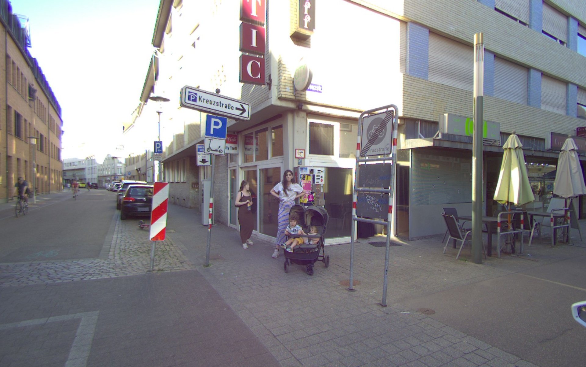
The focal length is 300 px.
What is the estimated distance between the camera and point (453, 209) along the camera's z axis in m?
8.13

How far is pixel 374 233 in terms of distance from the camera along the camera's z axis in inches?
347

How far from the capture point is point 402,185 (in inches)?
334

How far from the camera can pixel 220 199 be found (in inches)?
436

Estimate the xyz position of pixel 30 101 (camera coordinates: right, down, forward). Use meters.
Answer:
(-27.45, -8.33, 31.14)

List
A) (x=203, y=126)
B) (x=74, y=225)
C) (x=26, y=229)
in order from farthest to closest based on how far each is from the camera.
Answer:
(x=74, y=225) → (x=26, y=229) → (x=203, y=126)

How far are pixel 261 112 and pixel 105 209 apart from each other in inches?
517

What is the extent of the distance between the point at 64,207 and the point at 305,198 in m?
16.1

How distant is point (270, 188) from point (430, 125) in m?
5.37

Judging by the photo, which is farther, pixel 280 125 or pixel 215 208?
pixel 215 208

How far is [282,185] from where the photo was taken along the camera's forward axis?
6.29 meters

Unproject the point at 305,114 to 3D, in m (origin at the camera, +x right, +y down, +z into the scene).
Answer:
(0.26, -1.64, 7.21)

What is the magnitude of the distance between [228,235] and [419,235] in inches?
211

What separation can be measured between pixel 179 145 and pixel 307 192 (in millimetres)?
11344

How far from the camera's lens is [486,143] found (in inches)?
346

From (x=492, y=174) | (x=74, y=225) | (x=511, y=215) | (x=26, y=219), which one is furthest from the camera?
(x=26, y=219)

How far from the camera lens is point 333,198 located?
14.9ft

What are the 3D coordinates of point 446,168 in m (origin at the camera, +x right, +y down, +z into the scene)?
(4.62, -0.49, 9.20)

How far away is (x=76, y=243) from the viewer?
731 centimetres

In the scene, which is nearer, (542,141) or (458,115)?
(458,115)

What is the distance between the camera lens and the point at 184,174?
738 inches

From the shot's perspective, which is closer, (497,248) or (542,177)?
(497,248)

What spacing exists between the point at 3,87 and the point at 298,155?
27489mm
